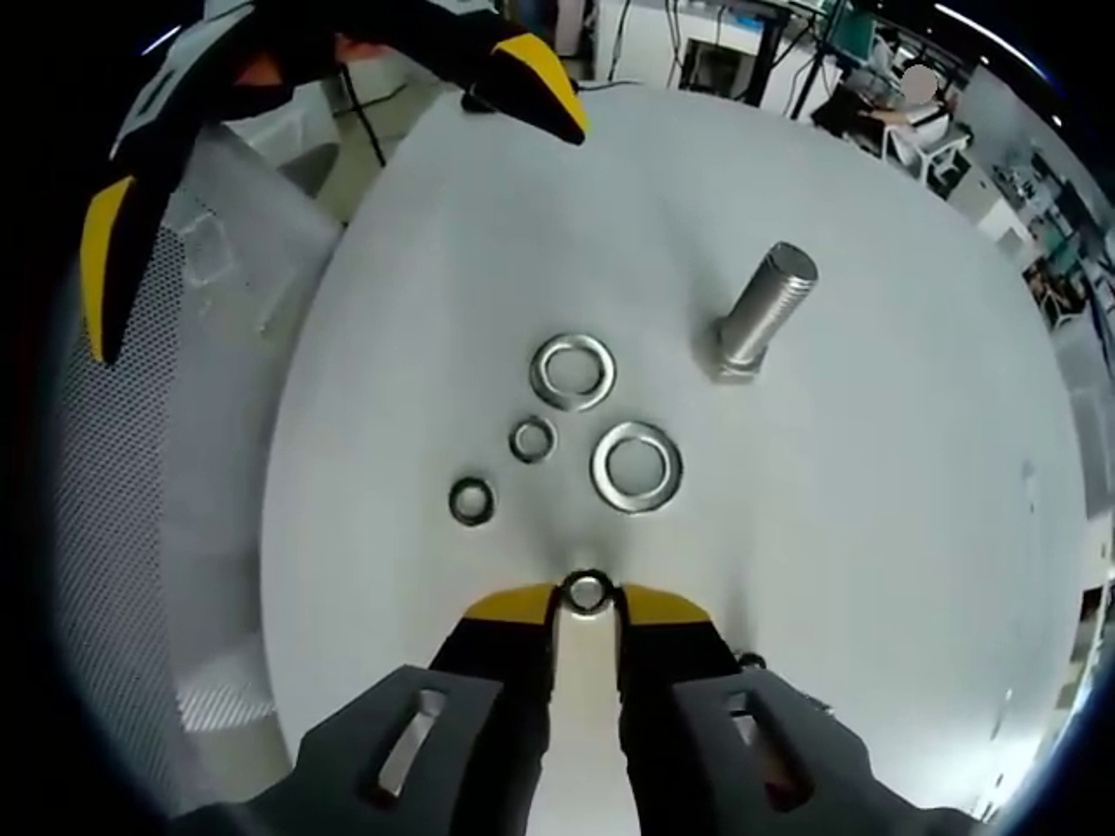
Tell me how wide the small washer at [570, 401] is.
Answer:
3.6 centimetres
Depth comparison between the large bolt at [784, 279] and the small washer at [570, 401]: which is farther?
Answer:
The small washer
